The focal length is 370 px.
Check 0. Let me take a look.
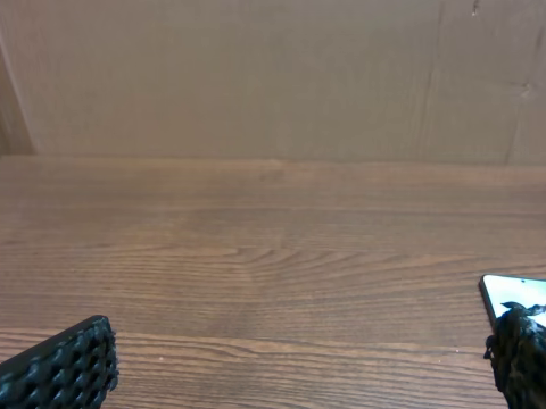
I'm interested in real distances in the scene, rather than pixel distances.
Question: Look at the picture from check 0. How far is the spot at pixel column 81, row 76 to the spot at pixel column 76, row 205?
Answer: My estimate is 23 centimetres.

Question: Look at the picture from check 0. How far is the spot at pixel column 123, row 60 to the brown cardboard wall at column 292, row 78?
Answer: I'd say 26 centimetres.

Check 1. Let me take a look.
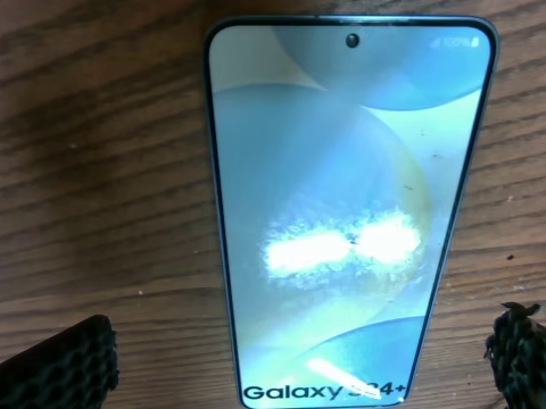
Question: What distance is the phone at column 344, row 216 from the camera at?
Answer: 12 centimetres or so.

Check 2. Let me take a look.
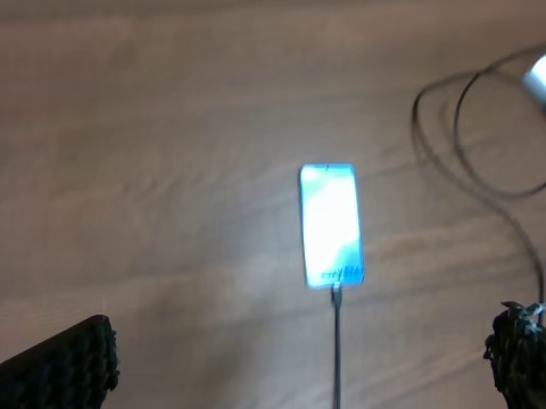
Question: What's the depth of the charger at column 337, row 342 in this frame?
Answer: The charger at column 337, row 342 sits about 46 centimetres away.

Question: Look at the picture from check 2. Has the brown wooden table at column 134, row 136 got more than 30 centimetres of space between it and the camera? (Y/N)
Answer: Y

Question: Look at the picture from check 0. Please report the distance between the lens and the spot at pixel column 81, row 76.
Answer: That's 60 centimetres.

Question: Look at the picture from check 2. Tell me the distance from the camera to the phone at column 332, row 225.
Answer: Roughly 48 centimetres.

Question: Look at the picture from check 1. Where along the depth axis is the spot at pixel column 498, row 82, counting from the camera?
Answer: Close to 10 centimetres.

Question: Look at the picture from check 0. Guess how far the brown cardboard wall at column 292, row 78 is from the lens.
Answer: Close to 56 centimetres.

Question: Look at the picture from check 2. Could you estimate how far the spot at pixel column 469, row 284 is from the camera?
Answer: It's roughly 49 centimetres from the lens.

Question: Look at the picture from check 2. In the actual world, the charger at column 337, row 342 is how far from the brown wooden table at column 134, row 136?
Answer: Estimated: 37 centimetres.

